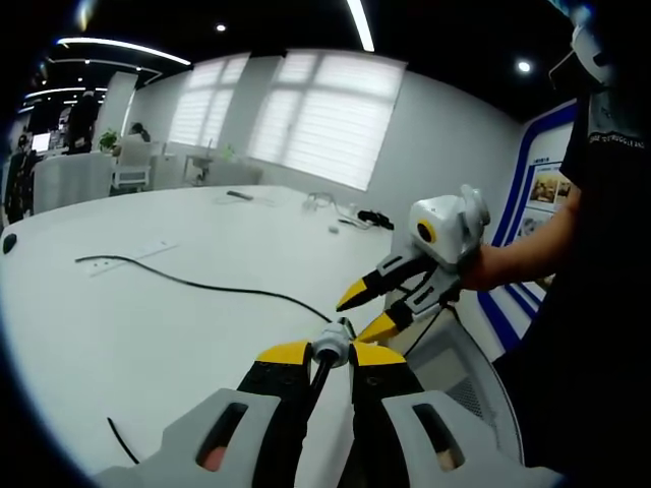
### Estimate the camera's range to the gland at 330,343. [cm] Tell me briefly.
Looking through the camera, the gland at 330,343 is about 11.0 cm away.

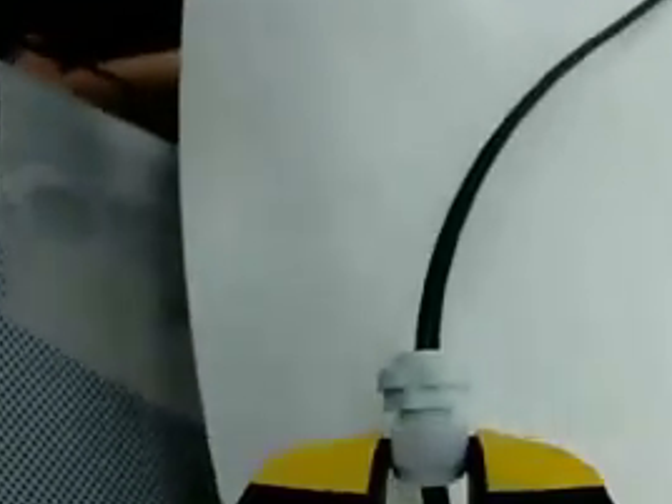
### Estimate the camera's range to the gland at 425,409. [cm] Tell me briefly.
Looking through the camera, the gland at 425,409 is about 11.8 cm away.

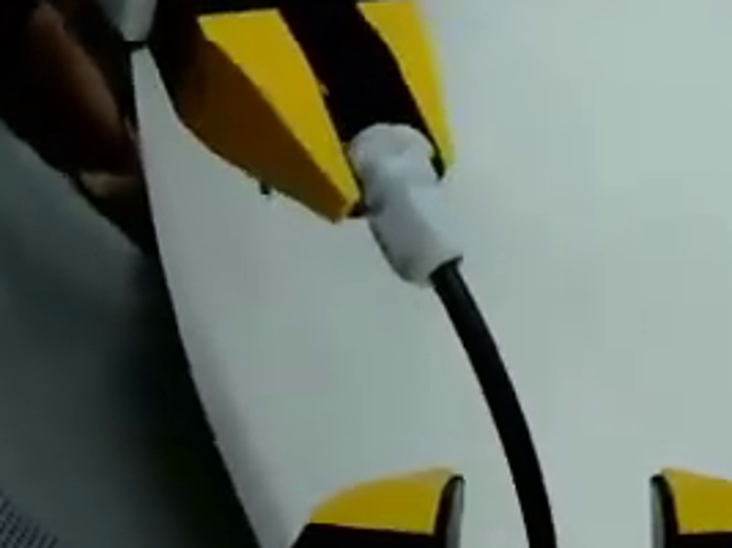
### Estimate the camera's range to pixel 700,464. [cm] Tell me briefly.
Looking through the camera, pixel 700,464 is about 27.4 cm away.

